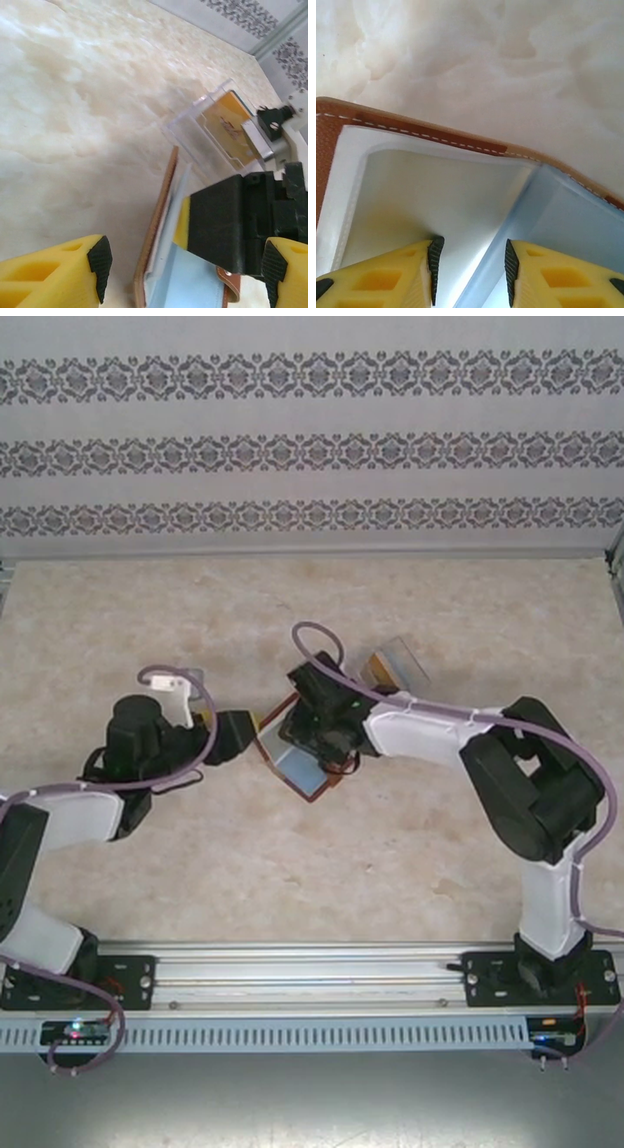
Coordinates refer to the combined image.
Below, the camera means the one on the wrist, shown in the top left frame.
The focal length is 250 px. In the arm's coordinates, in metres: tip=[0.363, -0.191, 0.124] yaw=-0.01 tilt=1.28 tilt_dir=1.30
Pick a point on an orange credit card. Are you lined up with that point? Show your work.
Orange credit card: pixel (230, 125)
Spot straight below the gripper: (72, 298)
Gap right in the image: about 0.115 m
Gap up in the image: about 0.199 m
Image right, in the arm's axes = (cos(yaw), sin(yaw)) = (cos(-0.01), sin(-0.01)) = (1.000, -0.010)
Image up, in the arm's axes = (-sin(yaw), cos(yaw)) = (0.010, 1.000)
Move = gap right * image right + gap up * image up = 0.115 * (1.000, -0.010) + 0.199 * (0.010, 1.000) = (0.117, 0.198) m
New position = tip + move = (0.363, -0.191) + (0.117, 0.198) = (0.480, 0.007) m
Distance to move = sqrt(0.117^2 + 0.198^2) = 0.230 m
Lined up (within 0.02 m)? 0.230 >= 0.02, so no
